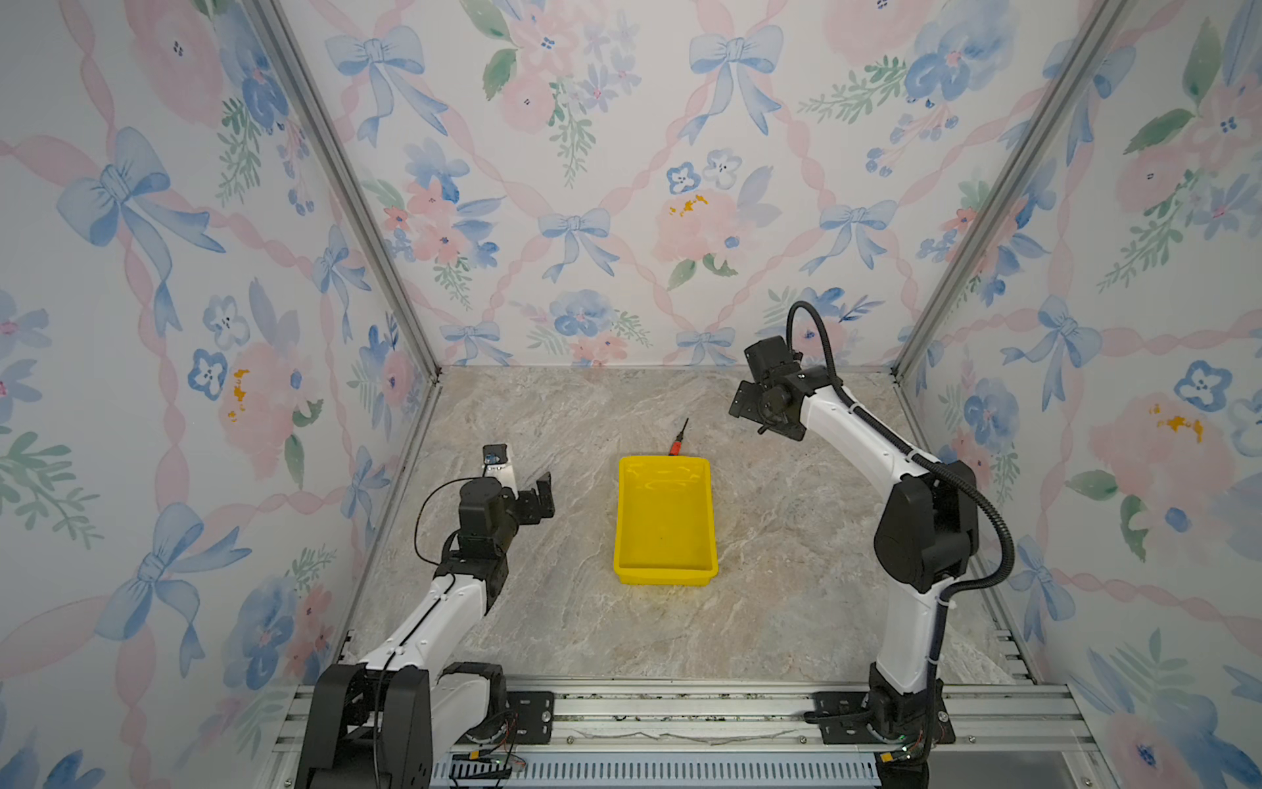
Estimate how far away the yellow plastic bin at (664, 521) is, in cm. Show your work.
Actual size ≈ 18.2 cm
Endpoints: (614, 521), (714, 521)
Size in pixels = 714 − 614 = 100 px
Focal length ≈ 490 px
Depth = focal length × actual size / size in pixels = 490 × 18.2 / 100 = 89.2 cm
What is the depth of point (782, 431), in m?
0.854
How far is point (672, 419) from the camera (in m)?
1.130
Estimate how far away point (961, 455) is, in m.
1.041
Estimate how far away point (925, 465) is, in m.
0.541
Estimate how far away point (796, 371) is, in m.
0.747
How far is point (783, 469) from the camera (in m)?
1.047
